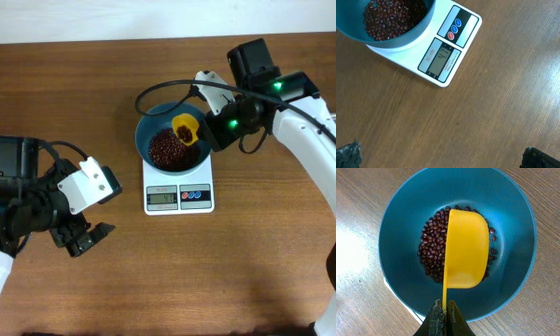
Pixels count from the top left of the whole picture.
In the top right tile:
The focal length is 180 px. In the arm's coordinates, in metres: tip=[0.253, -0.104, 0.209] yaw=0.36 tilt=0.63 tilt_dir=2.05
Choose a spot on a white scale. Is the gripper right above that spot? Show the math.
White scale: at (444, 55)
Spot straight below the gripper: (454, 133)
Error right in the picture ≈ -0.018 m
Error up in the picture ≈ 0.138 m
Picture right, in the arm's axes = (cos(yaw), sin(yaw)) = (cos(0.36), sin(0.36)) = (0.936, 0.352)
Picture up, in the arm's axes = (-sin(yaw), cos(yaw)) = (-0.352, 0.936)
Move = error right · picture right + error up · picture up = -0.018 · (0.936, 0.352) + 0.138 · (-0.352, 0.936) = (-0.065, 0.123) m
Goal = tip + move = (0.253, -0.104) + (-0.065, 0.123) = (0.188, 0.019) m
Distance to move = √((-0.065)² + 0.123²) = 0.139 m
Lined up (within 0.02 m)? 0.139 ≥ 0.02, so no
